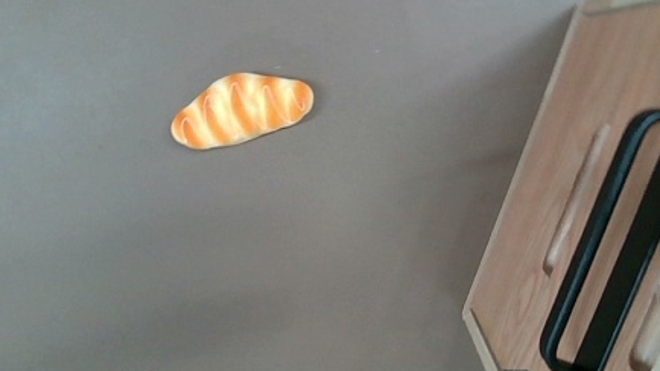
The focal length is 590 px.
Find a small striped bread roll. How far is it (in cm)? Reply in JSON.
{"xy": [247, 105], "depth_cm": 53.2}
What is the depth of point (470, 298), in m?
0.593
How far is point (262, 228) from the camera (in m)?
0.592
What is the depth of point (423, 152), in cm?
58.2
